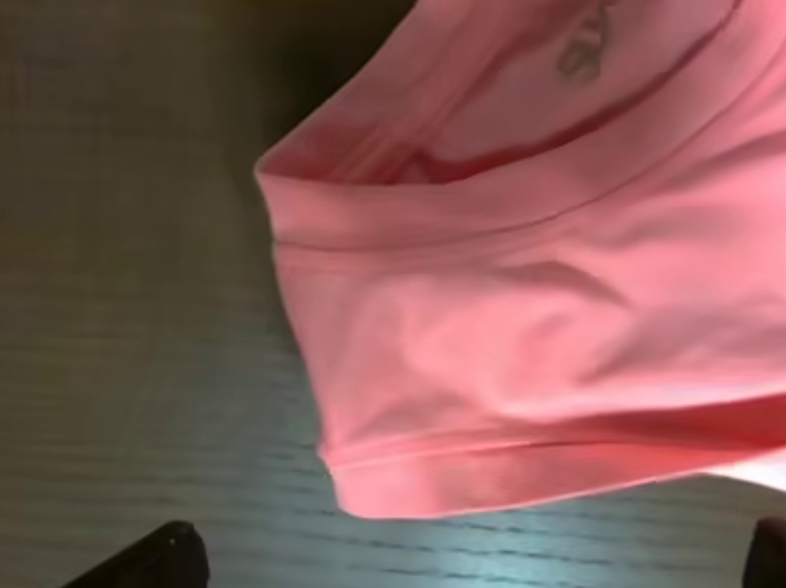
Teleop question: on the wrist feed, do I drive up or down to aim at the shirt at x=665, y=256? up
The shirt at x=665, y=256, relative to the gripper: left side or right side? right
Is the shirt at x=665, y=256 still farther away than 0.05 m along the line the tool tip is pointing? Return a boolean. true
